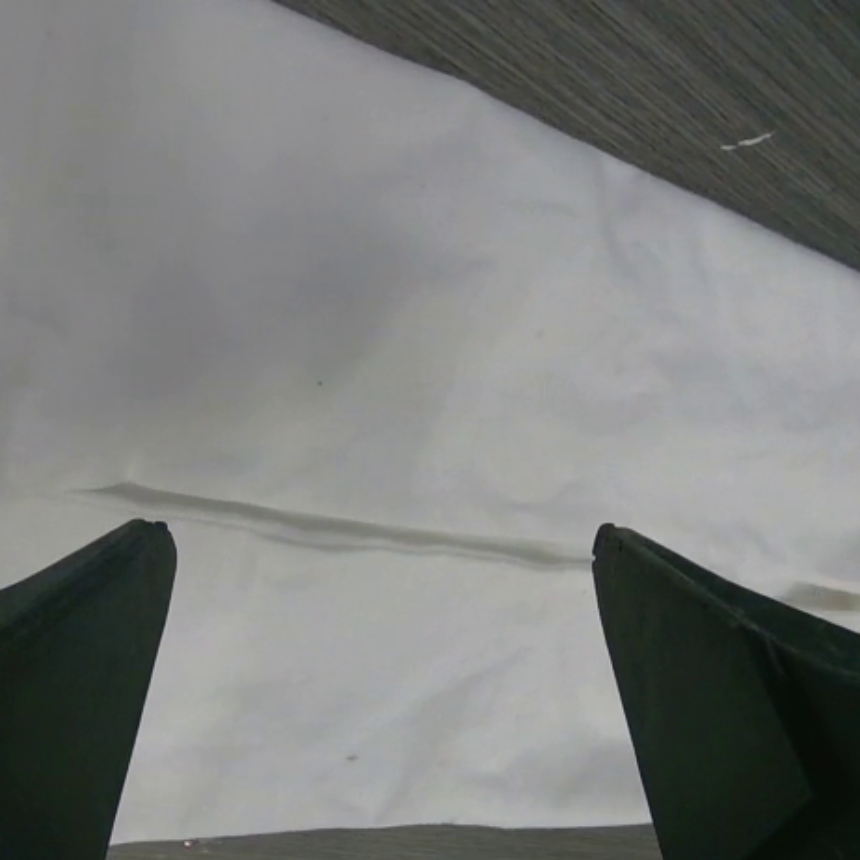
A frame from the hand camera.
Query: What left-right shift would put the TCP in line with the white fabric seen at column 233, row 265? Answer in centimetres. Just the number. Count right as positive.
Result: -4.0
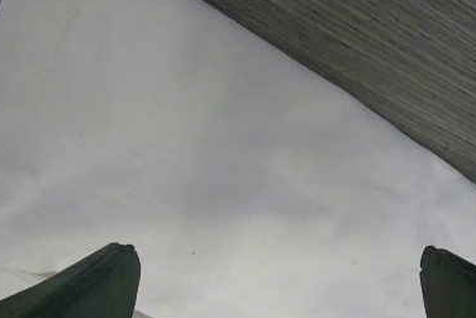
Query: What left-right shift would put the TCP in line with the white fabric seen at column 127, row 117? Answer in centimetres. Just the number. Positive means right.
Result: -5.9
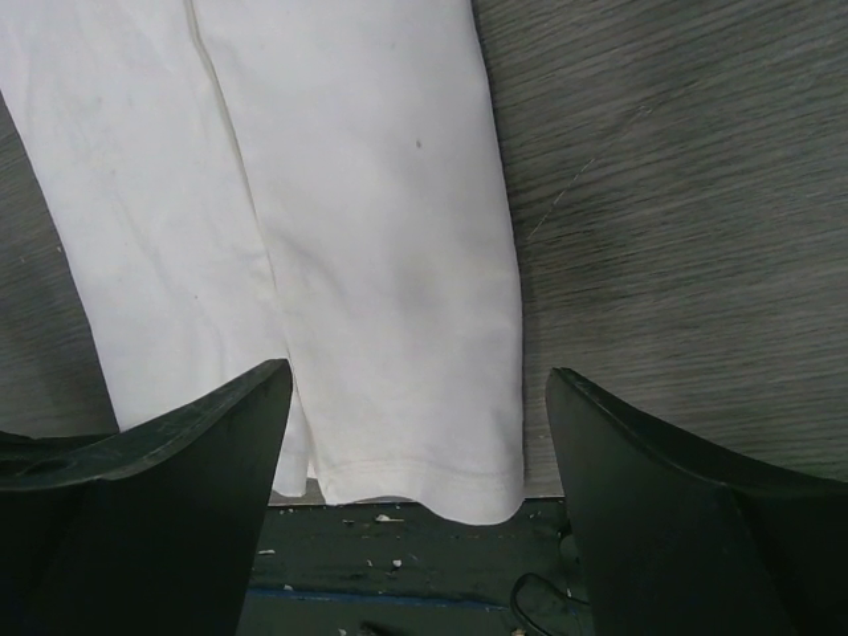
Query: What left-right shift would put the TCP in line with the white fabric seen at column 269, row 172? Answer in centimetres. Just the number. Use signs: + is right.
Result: -6.5
